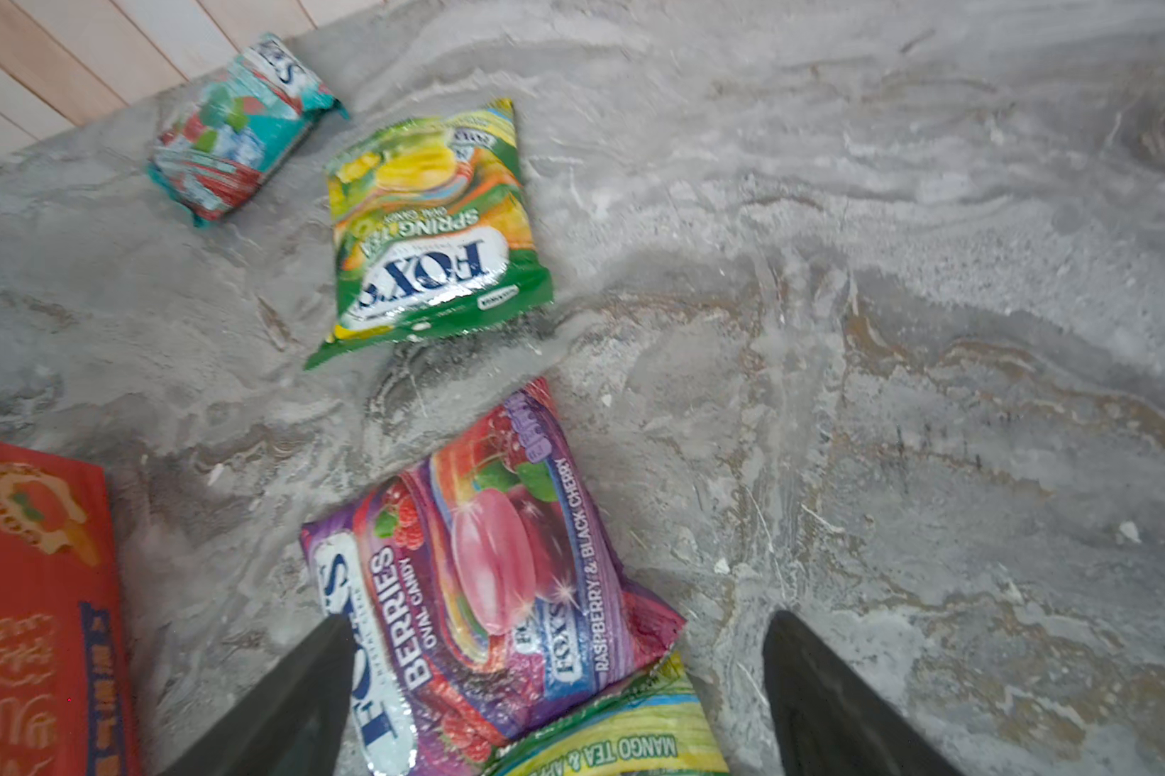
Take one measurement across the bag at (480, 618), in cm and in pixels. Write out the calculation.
Physical size ≈ 11.7 cm
Opposite edges: (391, 477), (546, 722)
Size in the image = √((546 − 391)² + (722 − 477)²) = 290 px
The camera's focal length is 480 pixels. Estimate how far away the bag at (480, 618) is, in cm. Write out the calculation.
Depth = focal length × physical size ÷ size in the image = 480 × 11.7 ÷ 290 = 19.4 cm
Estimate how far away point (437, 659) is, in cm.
18.6
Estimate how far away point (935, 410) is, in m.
0.200
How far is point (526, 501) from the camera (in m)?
0.202
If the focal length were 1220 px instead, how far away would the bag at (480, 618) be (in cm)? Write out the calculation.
Depth = focal length × physical size ÷ size in the image = 1220 × 11.7 ÷ 290 = 49.2 cm
